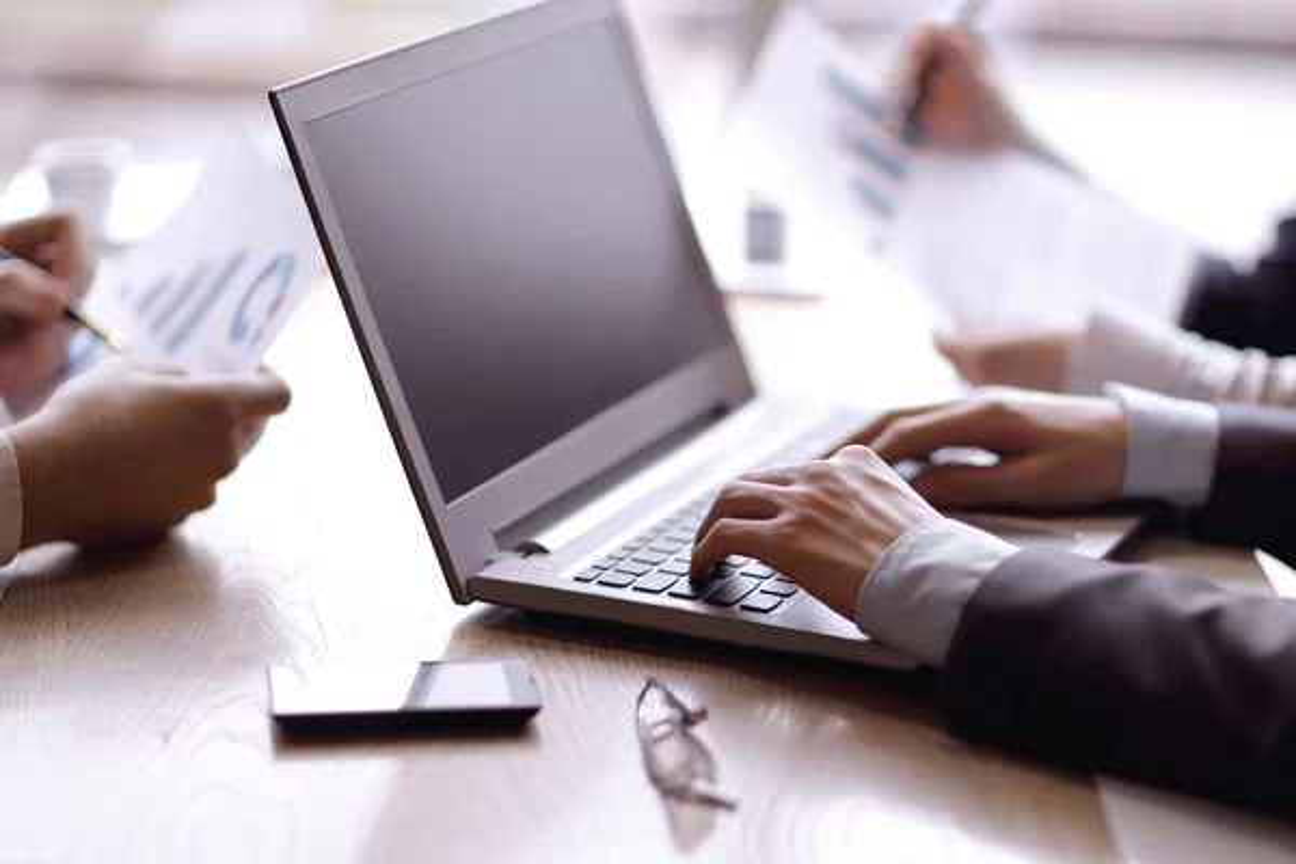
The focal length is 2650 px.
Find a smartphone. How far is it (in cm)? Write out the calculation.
Position in the image: (402, 696)
Opposite edges: (271, 698), (538, 692)
Size in the image = sqrt((538 - 271)^2 + (698 - 692)^2) = 267 px
Physical size ≈ 13.7 cm
Distance = focal length * physical size / size in the image = 2650 * 13.7 / 267 = 136.0 cm
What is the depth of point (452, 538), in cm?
147.6
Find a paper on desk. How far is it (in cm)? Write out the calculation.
Position in the image: (1031, 243)
Opposite edges: (897, 217), (1191, 275)
Size in the image = sqrt((1191 - 897)^2 + (275 - 217)^2) = 300 px
Physical size ≈ 22.7 cm
Distance = focal length * physical size / size in the image = 2650 * 22.7 / 300 = 200.5 cm
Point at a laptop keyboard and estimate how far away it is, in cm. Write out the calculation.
Position in the image: (677, 549)
Opposite edges: (599, 586), (860, 422)
Size in the image = sqrt((860 - 599)^2 + (586 - 422)^2) = 308 px
Physical size ≈ 17.1 cm
Distance = focal length * physical size / size in the image = 2650 * 17.1 / 308 = 147.1 cm
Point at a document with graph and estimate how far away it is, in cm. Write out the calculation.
Position in the image: (212, 273)
Opposite edges: (70, 370), (297, 191)
Size in the image = sqrt((297 - 70)^2 + (370 - 191)^2) = 289 px
Physical size ≈ 18.0 cm
Distance = focal length * physical size / size in the image = 2650 * 18.0 / 289 = 165.1 cm
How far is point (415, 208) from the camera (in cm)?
152.5
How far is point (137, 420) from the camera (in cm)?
155.8
